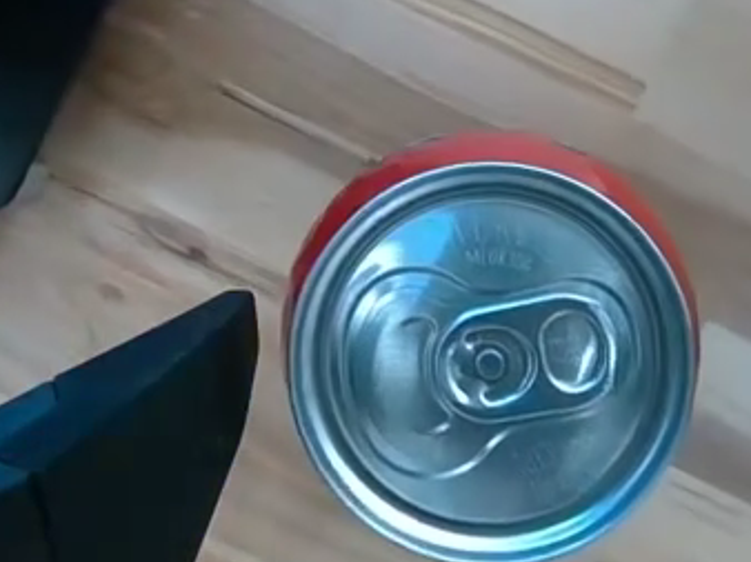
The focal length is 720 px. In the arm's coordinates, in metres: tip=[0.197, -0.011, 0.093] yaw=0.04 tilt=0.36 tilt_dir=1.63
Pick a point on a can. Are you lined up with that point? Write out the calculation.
Can: pixel (489, 332)
Going straight down, the gripper lands at: (524, 326)
Error right in the picture ≈ -0.005 m
Error up in the picture ≈ -0.001 m
Picture right, in the arm's axes = (cos(yaw), sin(yaw)) = (cos(0.04), sin(0.04)) = (0.999, 0.040)
Picture up, in the arm's axes = (-sin(yaw), cos(yaw)) = (-0.040, 0.999)
Move = error right · picture right + error up · picture up = -0.005 · (0.999, 0.040) + (-0.001) · (-0.040, 0.999) = (-0.005, -0.001) m
New position = tip + move = (0.197, -0.011) + (-0.005, -0.001) = (0.192, -0.012) m
Length of the move = √((-0.005)² + (-0.001)²) = 0.005 m
Lined up (within 0.02 m)? 0.005 < 0.02, so yes
